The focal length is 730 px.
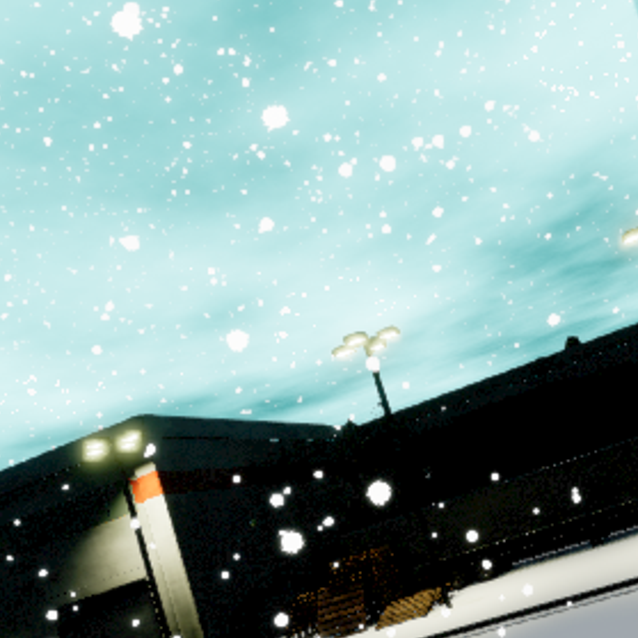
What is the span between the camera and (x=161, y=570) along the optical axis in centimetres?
3096

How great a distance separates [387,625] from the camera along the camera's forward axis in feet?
78.2

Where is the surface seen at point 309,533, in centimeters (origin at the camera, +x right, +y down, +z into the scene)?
(-49, 1197, 3996)

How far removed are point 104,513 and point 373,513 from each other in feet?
68.4

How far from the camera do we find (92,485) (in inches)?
1301

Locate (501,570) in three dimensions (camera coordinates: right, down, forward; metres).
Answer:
(7.71, 10.78, 29.28)

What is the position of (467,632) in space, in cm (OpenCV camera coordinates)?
(398, 862, 1869)

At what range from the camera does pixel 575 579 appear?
20.1m

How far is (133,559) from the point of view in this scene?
3162cm

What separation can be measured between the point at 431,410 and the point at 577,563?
25.8 m

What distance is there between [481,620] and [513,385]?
1187 inches

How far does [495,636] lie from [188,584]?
16.4m

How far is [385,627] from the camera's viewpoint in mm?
24167

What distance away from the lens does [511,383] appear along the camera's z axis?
155 feet

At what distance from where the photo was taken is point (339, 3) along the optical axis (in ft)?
48.5

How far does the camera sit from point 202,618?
1175 inches
